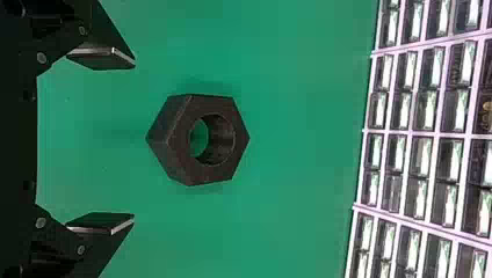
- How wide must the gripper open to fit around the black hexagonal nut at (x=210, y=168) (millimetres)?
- 97 millimetres
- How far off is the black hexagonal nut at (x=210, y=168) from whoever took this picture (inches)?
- 9.6 inches
